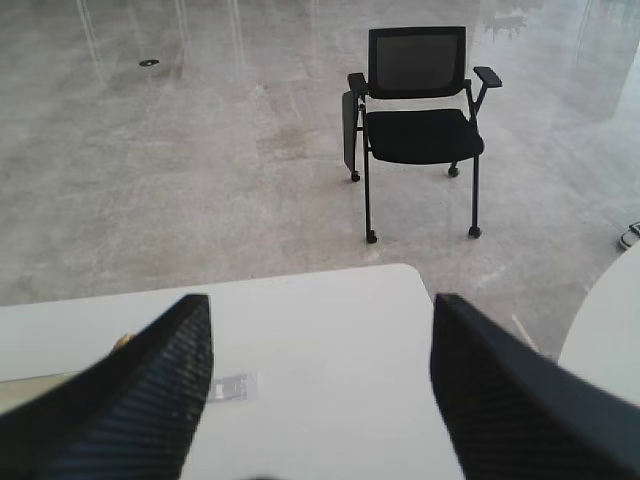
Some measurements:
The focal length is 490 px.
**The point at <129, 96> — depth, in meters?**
about 3.46 m

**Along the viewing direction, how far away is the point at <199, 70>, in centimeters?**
about 385 cm

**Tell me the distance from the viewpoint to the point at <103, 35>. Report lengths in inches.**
about 180 in

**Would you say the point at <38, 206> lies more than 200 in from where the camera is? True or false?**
false

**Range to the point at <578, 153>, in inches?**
about 109 in

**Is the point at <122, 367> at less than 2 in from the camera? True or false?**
false

